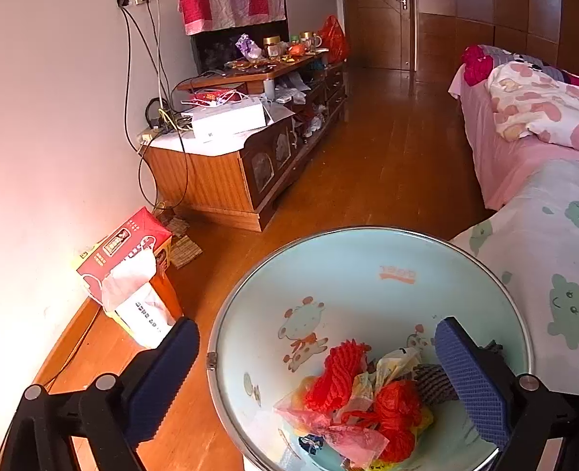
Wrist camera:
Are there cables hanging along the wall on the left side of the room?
Yes, several cables hang along the wall on the left.
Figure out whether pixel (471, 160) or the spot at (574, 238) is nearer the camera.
spot at (574, 238)
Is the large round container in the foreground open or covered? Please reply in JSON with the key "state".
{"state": "open"}
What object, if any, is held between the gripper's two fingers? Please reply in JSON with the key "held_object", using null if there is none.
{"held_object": null}
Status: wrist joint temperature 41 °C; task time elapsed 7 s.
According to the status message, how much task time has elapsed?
7 s
